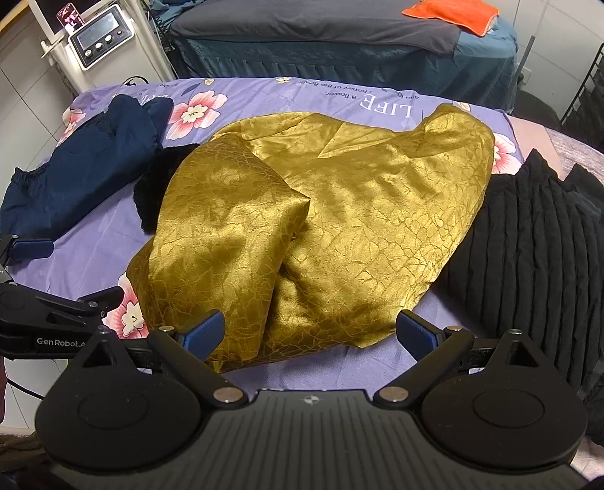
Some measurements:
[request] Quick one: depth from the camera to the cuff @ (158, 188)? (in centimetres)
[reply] Approximately 35.1 cm
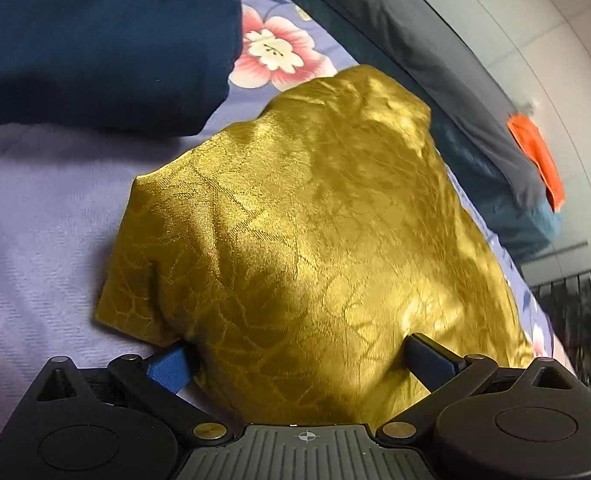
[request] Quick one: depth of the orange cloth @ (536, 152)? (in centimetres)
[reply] Approximately 68.2 cm
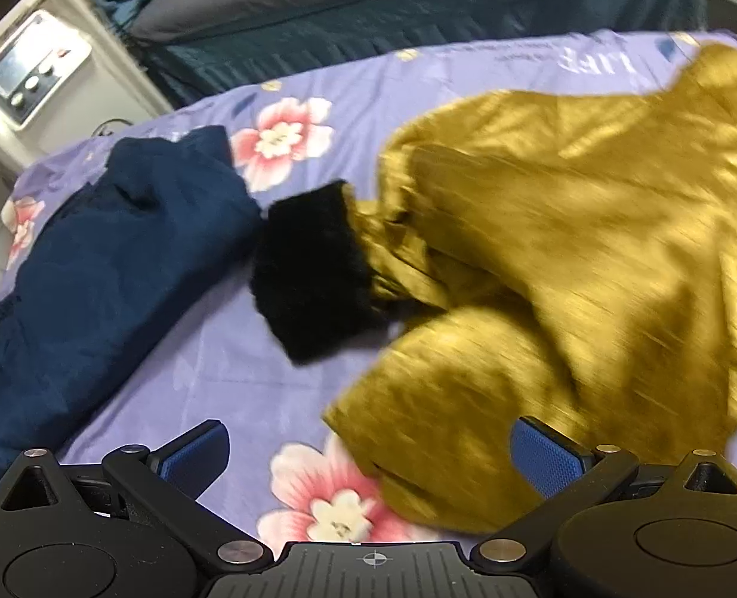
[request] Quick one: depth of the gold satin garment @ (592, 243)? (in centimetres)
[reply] Approximately 21.1 cm
